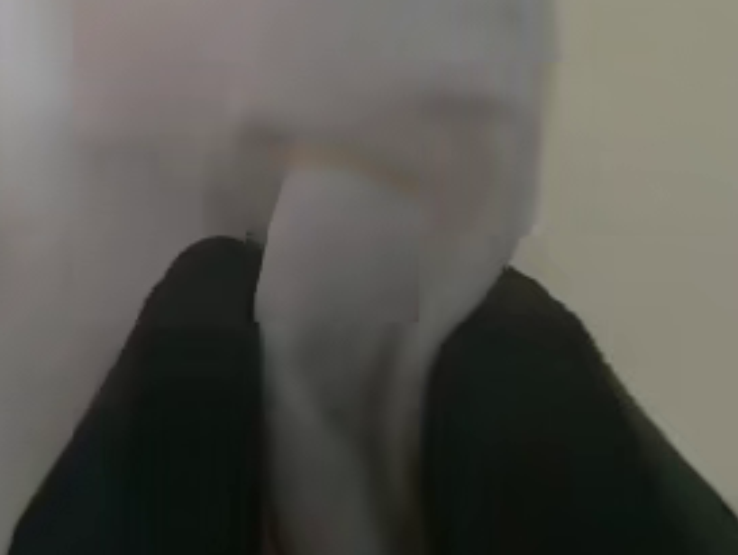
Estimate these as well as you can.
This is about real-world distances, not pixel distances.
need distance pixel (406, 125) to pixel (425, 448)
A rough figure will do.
21 mm

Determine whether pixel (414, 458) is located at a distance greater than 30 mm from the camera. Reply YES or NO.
YES

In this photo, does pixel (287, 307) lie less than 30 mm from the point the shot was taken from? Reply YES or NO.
NO

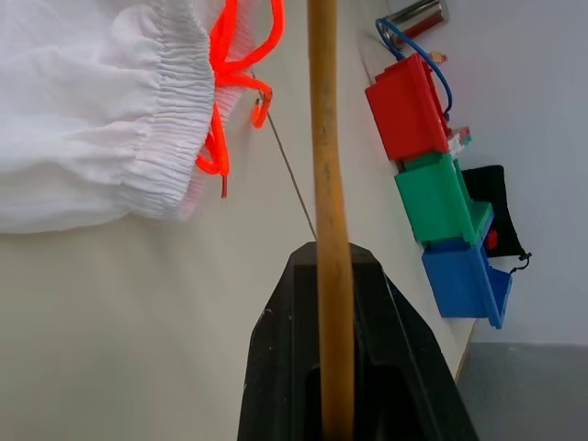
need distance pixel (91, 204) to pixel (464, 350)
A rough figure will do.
643 mm

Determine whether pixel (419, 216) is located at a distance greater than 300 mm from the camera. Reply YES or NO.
YES

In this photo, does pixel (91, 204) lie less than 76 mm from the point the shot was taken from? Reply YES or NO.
NO

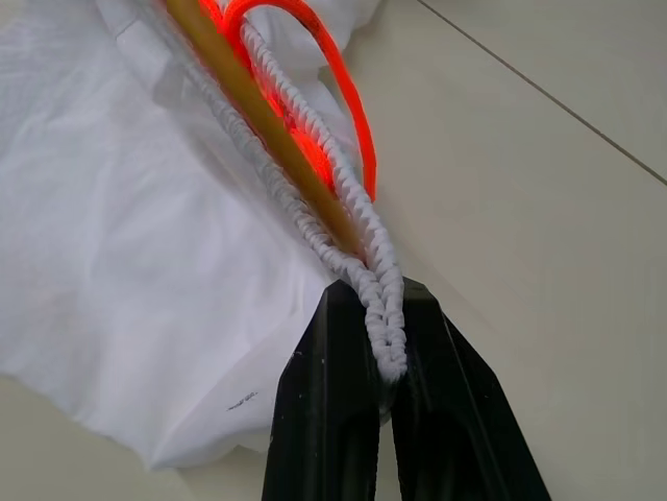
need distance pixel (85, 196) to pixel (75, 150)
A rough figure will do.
28 mm

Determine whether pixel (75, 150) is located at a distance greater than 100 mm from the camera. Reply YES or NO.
YES

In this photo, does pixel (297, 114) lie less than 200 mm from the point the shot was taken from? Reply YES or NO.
YES

